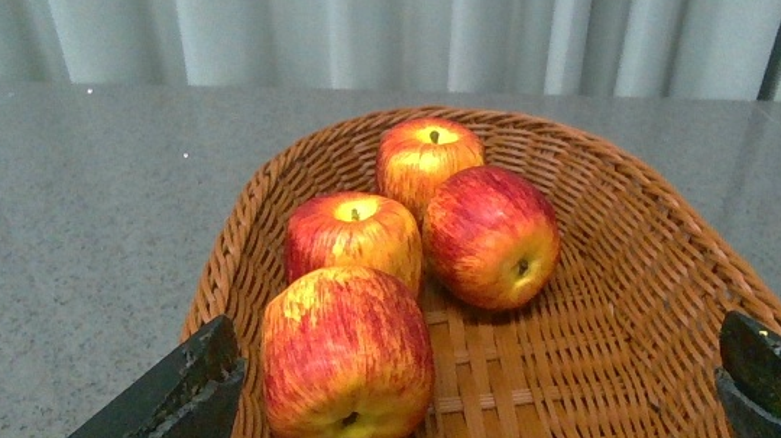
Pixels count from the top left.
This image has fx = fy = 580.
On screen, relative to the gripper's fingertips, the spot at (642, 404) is lower.
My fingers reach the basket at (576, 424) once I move 6.1 centimeters to the right, 14.0 centimeters down and 9.1 centimeters forward.
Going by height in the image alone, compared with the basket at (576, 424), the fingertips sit higher.
